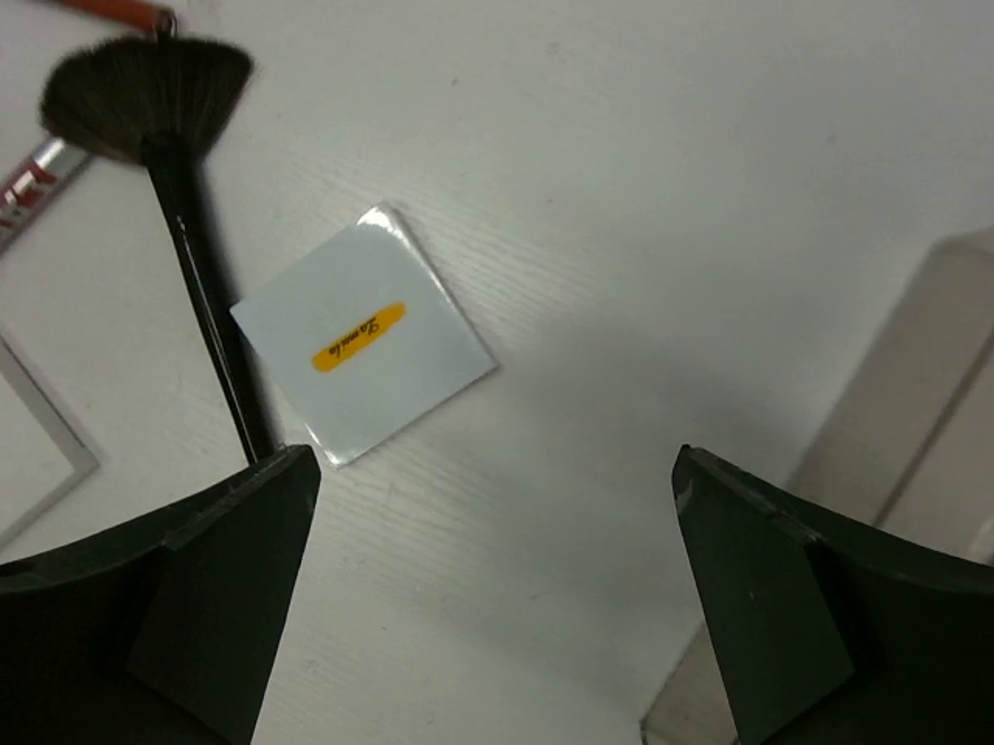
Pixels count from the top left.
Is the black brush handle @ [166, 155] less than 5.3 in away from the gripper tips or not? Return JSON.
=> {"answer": false}
